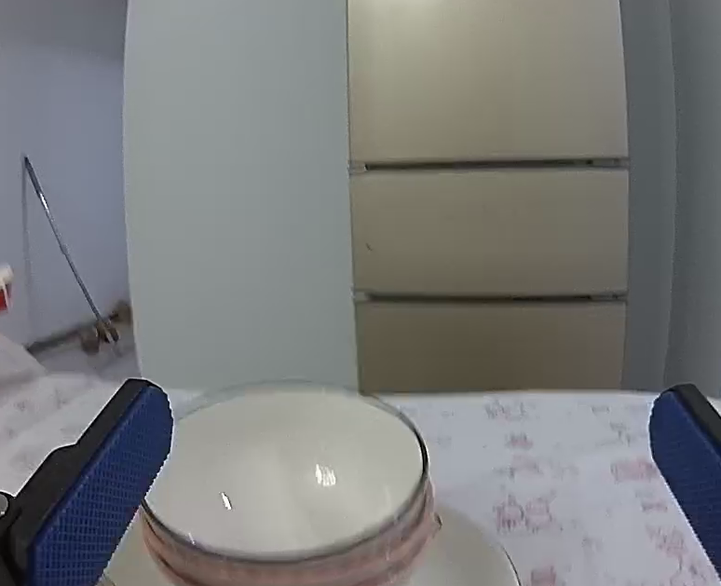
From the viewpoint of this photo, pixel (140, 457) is 0.10 m away.
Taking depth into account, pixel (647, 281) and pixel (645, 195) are 0.24 m apart.
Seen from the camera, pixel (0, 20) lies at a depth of 2.26 m.
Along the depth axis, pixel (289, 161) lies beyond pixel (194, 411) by 1.34 m.
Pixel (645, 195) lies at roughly 1.38 m from the camera.
